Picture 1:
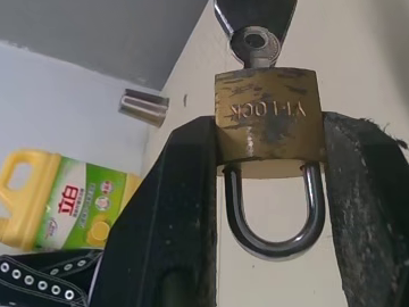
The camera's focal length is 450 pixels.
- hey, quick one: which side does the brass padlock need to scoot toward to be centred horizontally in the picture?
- Left
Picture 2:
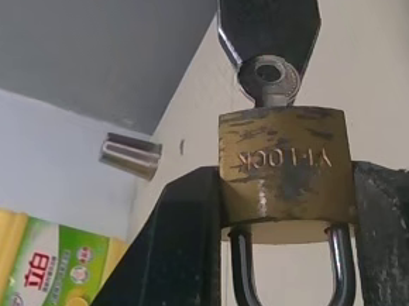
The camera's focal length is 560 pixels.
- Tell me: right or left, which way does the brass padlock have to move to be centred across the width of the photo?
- Left
